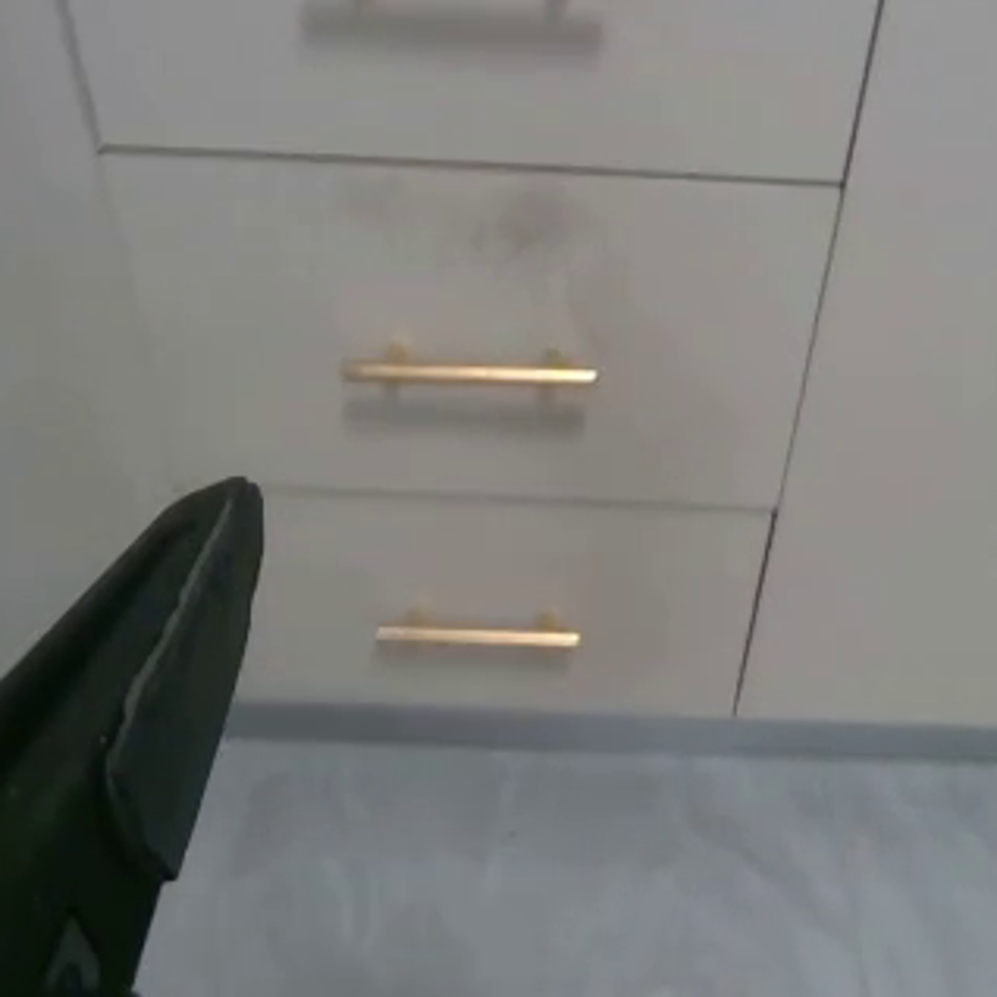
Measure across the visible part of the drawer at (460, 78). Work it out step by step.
True size ≈ 38.8 cm
Opposite edges: (89, 78), (860, 78)
Size in pixels = 860 - 89 = 771 px
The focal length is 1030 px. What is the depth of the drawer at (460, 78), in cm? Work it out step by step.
Depth = focal length × true size / size in pixels = 1030 × 38.8 / 771 = 51.8 cm
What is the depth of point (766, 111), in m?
0.529
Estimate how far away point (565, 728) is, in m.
0.883
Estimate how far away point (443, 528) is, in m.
0.714
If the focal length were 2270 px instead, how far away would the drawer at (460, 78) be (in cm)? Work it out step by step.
Depth = focal length × true size / size in pixels = 2270 × 38.8 / 771 = 114.2 cm
